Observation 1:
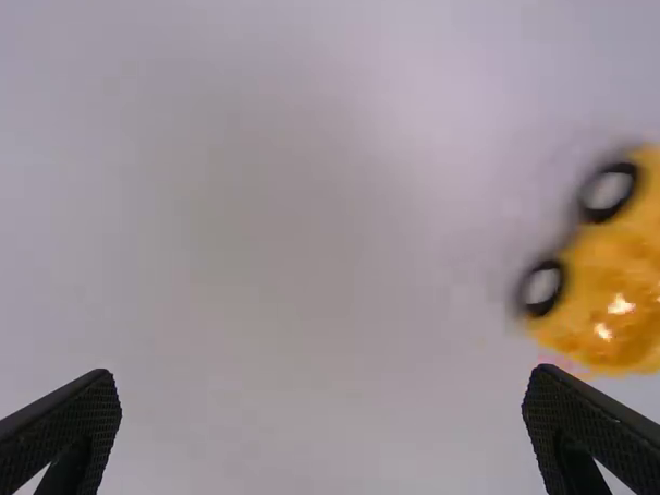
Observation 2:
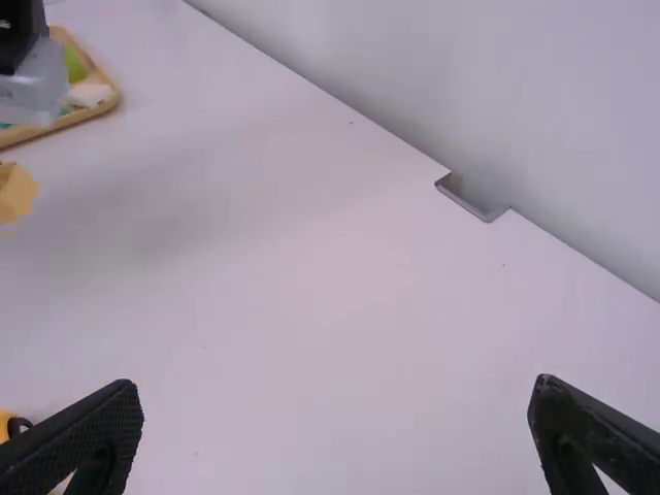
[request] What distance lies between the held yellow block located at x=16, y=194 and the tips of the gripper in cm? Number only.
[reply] 24.7
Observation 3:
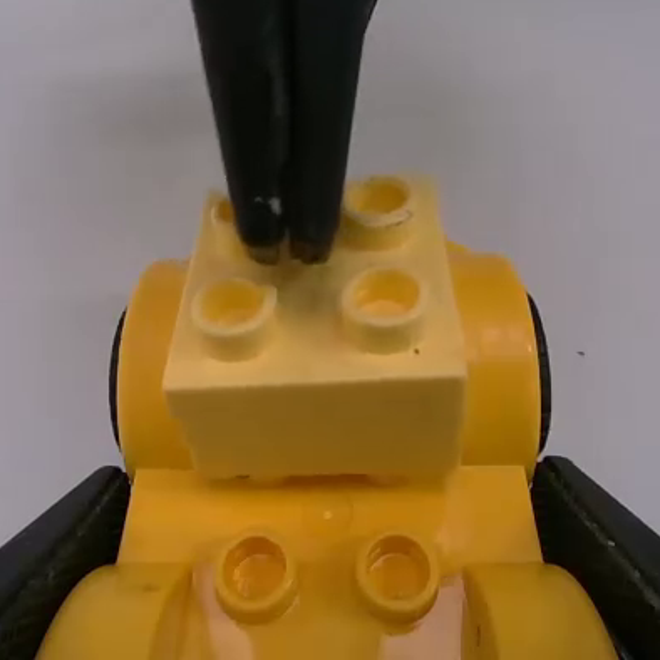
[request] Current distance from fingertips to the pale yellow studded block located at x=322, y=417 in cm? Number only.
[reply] 2.8
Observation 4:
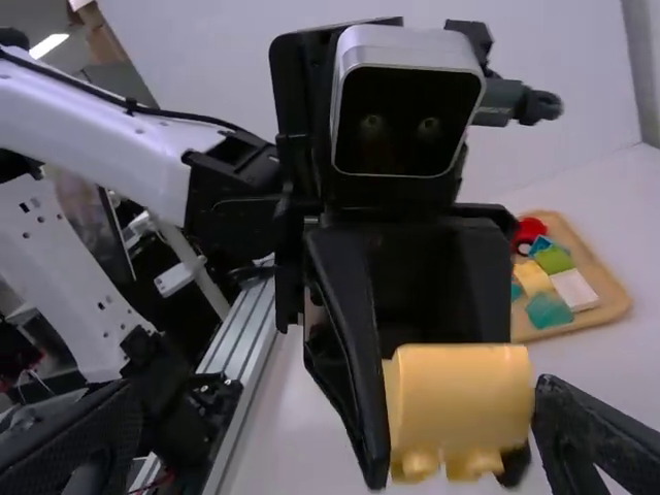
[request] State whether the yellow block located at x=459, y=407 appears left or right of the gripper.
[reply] right
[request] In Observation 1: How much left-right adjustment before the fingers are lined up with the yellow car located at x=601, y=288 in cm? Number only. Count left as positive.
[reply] -11.8
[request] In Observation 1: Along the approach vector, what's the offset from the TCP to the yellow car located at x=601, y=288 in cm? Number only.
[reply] 8.1
